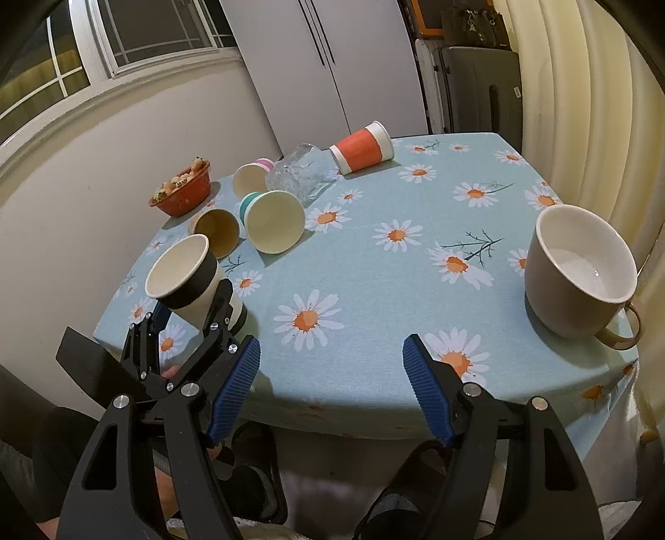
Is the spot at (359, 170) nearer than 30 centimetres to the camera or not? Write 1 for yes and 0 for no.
0
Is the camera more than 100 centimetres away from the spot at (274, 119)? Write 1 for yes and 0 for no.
1
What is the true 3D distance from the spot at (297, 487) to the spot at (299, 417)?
37.7 centimetres.
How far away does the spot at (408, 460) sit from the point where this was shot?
41.1 centimetres.
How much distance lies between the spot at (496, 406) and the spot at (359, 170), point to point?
41.1 centimetres.
